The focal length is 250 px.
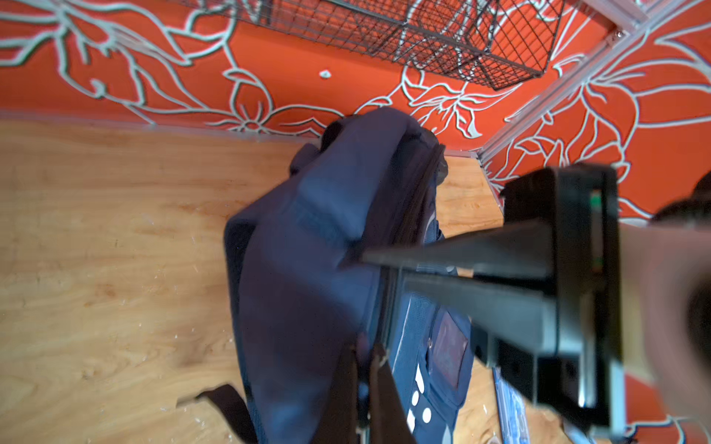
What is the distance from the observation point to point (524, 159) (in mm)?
721

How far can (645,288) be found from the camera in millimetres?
88

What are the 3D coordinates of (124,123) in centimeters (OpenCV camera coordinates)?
(-39.0, -13.9, 41.1)

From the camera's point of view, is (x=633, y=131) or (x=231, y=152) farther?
(x=633, y=131)

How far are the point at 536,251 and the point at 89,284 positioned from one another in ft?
1.505

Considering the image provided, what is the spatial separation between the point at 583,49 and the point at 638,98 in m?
0.146

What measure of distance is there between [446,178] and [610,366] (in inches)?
23.89

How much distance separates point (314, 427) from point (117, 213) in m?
0.412

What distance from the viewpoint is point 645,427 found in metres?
0.534

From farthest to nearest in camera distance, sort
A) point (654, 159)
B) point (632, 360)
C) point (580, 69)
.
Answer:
point (580, 69), point (654, 159), point (632, 360)

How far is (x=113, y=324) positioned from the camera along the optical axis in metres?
0.300

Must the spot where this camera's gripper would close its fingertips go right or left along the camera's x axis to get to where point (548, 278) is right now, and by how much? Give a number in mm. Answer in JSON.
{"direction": "right", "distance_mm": 75}

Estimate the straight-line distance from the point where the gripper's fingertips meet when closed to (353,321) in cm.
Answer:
1.5

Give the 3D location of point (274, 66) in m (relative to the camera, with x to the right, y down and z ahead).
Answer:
(-0.142, -0.228, 0.413)

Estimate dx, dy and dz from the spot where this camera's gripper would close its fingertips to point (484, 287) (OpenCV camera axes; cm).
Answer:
(5.1, -2.3, 0.8)

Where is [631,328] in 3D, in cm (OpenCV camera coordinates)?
(9.9, 3.9, 9.1)

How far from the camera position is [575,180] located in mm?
100

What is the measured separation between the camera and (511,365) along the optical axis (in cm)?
12.9

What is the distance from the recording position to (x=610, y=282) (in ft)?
0.313

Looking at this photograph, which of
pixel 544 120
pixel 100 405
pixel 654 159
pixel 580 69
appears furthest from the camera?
pixel 544 120

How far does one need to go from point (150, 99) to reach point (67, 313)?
0.998 ft

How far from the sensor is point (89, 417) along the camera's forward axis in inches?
10.36

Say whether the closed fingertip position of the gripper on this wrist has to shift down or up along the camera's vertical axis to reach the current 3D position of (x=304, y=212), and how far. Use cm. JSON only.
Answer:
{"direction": "up", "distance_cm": 5.2}

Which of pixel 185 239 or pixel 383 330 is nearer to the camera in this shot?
pixel 383 330

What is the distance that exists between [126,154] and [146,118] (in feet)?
0.258

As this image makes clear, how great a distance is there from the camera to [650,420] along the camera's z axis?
0.526 meters
